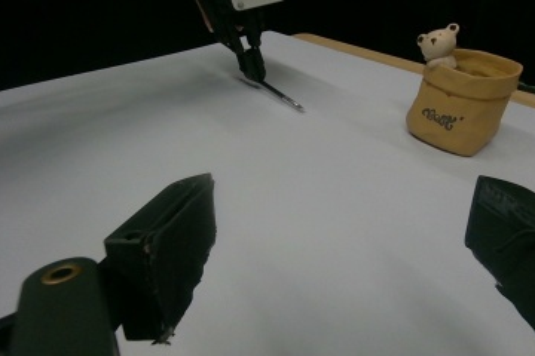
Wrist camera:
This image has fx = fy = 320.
please estimate depth for the tan fabric pouch
Use cm. 27.3
Is the tan fabric pouch's width bigger than 10 cm? no
